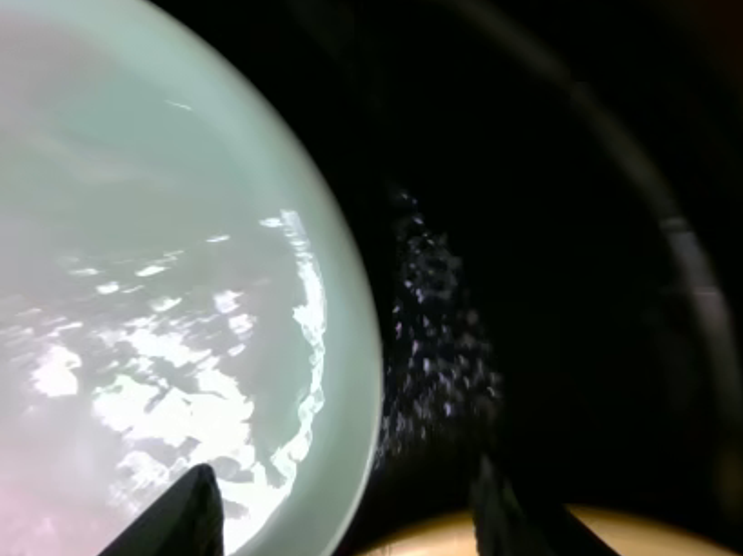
If you covered the half of the photo that doesn't show the part of the mint plate at (29, 277), which half would stay visible, left or right?
=> Left.
Suppose the photo fades out column by column, beginning on the right. Is the mint plate at (29, 277) gone before the middle of the picture?
=> No.
